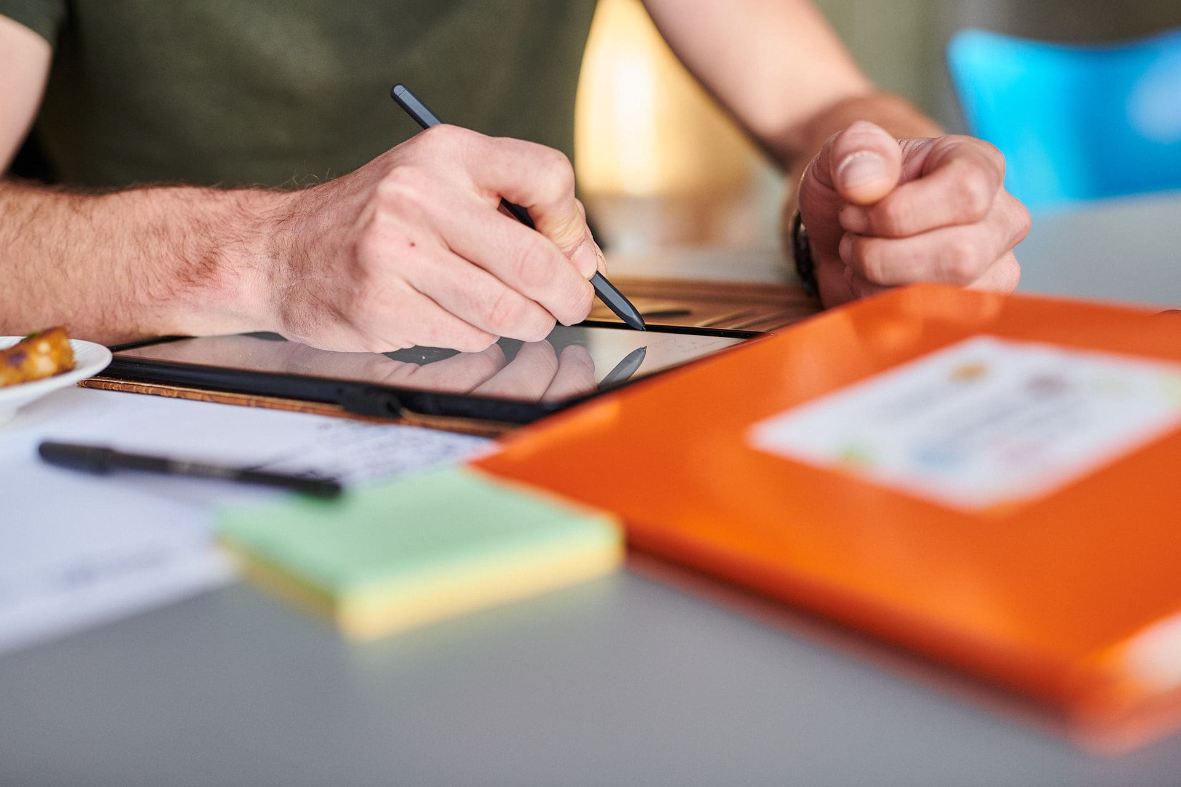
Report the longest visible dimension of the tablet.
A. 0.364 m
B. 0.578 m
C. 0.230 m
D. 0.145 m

C. 0.230 m

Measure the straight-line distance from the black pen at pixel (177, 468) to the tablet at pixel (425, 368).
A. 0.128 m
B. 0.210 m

A. 0.128 m

